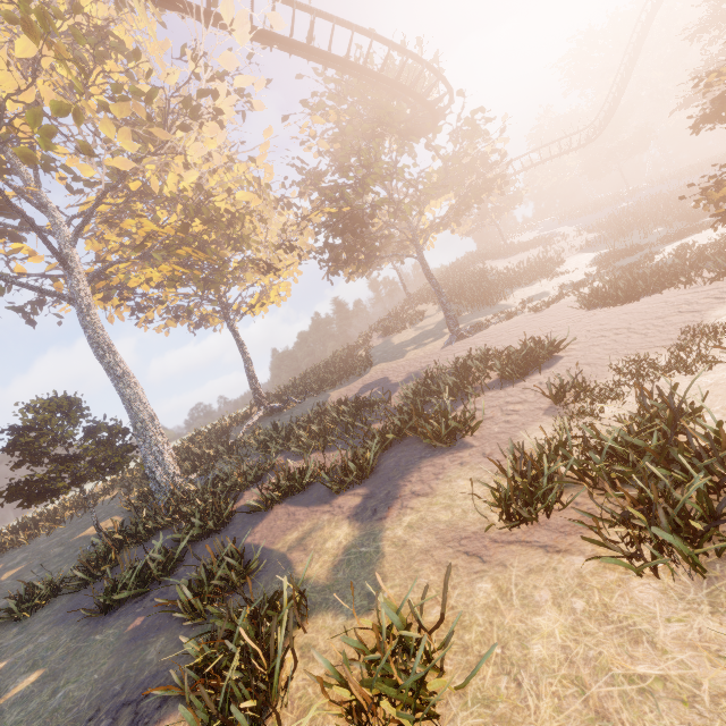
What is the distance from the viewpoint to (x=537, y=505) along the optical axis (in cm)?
695

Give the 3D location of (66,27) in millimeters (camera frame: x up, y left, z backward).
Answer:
(16983, 15029, -18391)

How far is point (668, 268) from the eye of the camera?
17766 mm

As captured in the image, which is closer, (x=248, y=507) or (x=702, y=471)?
(x=702, y=471)

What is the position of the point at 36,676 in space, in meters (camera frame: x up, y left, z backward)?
(-7.17, 7.45, -8.30)

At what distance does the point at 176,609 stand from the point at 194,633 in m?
1.51

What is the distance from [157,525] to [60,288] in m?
19.5

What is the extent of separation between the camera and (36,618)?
11188 mm

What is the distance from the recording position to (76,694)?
7.11 meters

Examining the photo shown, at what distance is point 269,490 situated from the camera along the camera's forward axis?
1270cm

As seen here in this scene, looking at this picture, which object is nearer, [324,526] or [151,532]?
[324,526]

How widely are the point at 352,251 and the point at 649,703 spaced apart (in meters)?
23.9

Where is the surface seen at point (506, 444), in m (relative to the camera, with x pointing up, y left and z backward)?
(-2.20, -3.89, -9.83)

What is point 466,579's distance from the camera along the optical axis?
19.6ft

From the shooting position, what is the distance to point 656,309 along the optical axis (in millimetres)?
14891

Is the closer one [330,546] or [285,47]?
[330,546]

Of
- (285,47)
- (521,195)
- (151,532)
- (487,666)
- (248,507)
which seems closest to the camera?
(487,666)

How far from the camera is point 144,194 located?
24.0 m

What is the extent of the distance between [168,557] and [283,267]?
21422 mm

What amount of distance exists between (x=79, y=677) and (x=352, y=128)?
26398 mm

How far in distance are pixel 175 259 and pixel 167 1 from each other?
12819 millimetres

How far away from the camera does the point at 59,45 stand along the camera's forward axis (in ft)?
41.9

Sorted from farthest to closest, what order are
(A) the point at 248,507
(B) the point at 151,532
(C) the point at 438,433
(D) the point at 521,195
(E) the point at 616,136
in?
(E) the point at 616,136 → (D) the point at 521,195 → (B) the point at 151,532 → (A) the point at 248,507 → (C) the point at 438,433
